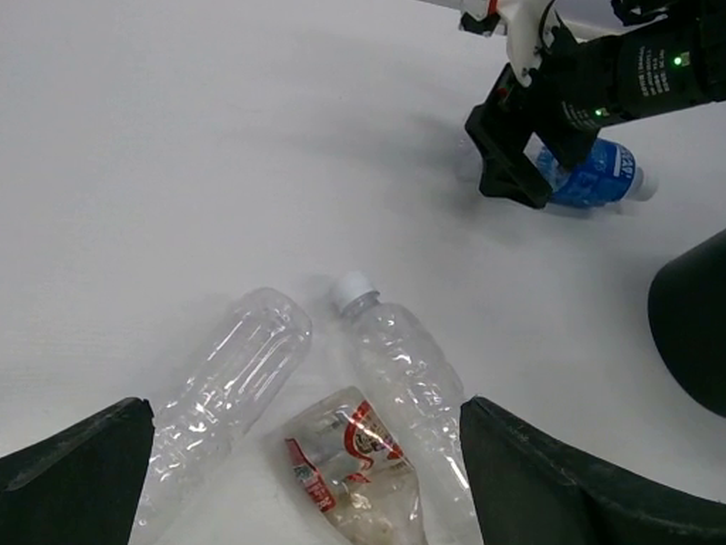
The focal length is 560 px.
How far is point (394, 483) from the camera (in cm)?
36.2
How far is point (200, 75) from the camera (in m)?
0.472
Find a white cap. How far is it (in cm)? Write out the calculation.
Pixel: (355, 284)
Endpoints: (332, 300), (368, 279)
Size in the image = sqrt((368 - 332)^2 + (300 - 279)^2) = 42 px
Real size: about 3.0 cm
Distance = focal length * real size / size in the image = 560 * 3.0 / 42 = 40.0 cm
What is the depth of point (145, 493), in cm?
31.3
